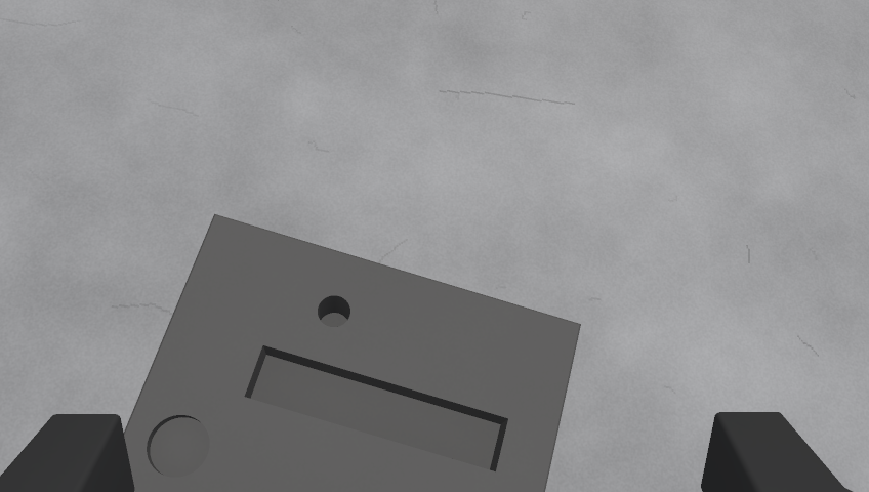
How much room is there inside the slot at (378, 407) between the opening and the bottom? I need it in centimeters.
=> 1
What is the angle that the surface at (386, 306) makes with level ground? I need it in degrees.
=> 0
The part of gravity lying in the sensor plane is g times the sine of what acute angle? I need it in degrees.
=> 21
